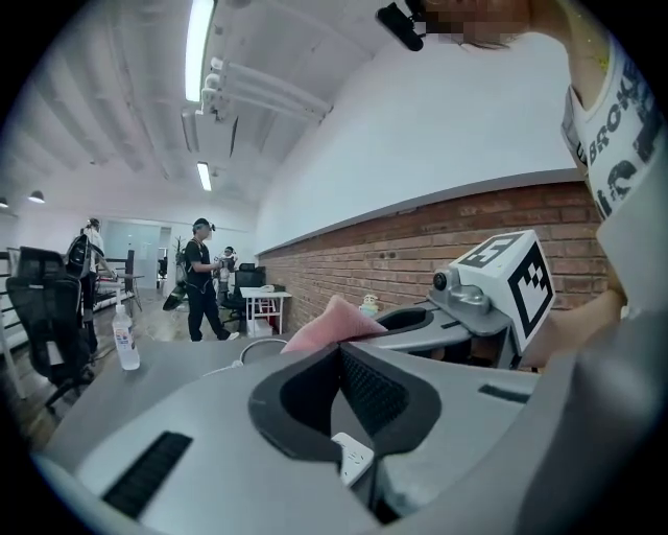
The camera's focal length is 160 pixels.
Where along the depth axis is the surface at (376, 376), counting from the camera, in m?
Around 0.07 metres
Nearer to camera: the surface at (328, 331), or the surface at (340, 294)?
The surface at (328, 331)
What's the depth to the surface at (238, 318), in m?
Around 2.68 metres
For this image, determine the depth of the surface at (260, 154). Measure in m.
Around 2.54 metres
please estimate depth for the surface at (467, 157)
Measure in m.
Around 0.41 metres
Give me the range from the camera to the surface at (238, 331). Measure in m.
Around 2.29 metres
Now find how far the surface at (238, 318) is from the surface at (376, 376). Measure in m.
Around 3.36 metres
